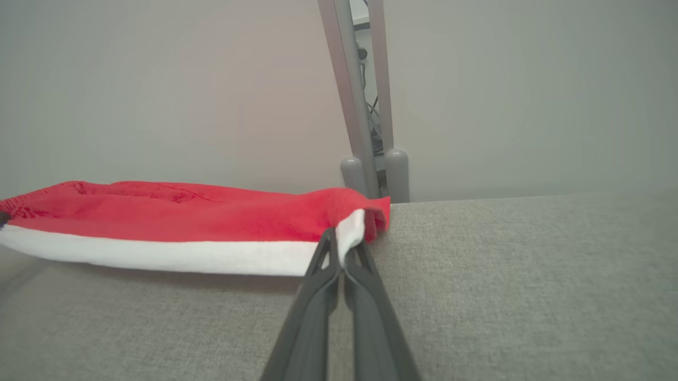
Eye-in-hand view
Looking through the camera, pixel x=136, y=320 is about 16.1 centimetres away.
In this image, pixel x=192, y=341 is behind pixel x=511, y=317 by roughly 2.6 centimetres.
From the camera's viewpoint, the farther of pixel x=561, y=279 and pixel x=51, y=30 is pixel x=51, y=30.
Between pixel x=137, y=344 and pixel x=556, y=341, the object deeper in the scene is pixel x=137, y=344.
